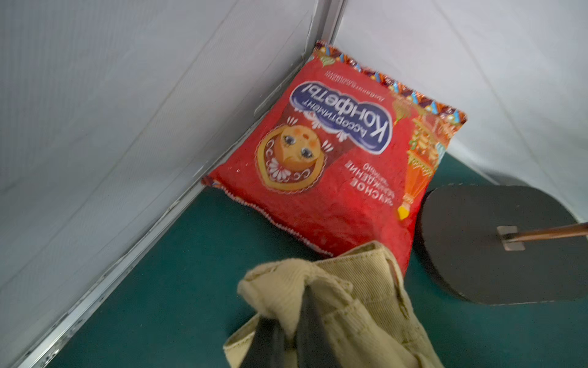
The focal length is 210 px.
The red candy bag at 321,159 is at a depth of two hundred four millimetres.
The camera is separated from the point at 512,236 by two hundred twenty-six millimetres.
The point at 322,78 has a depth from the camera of two hundred forty-nine millimetres.
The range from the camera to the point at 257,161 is two hundred four millimetres.
